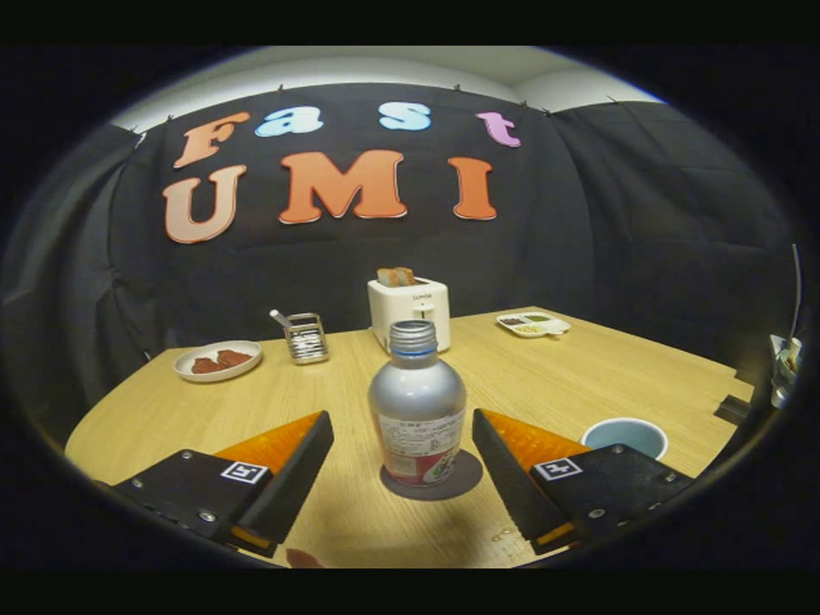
Tell which is farther away: the dark round coaster located at (463, 479) or the wooden table located at (591, 376).
a. the dark round coaster b. the wooden table
Answer:
b
Figure out whether the silver bottle located at (418, 401) or the white toaster located at (410, 312) is nearer the camera.
a. the white toaster b. the silver bottle
Answer:
b
Guess how far the white plate located at (217, 360) is from the lens.
a. 18.6 in b. 10.8 in
Answer:
a
Let me check the distance from the dark round coaster located at (463, 479) to the white toaster located at (410, 312).
a. 12.7 in b. 46.9 in c. 24.4 in d. 90.1 in
Answer:
a
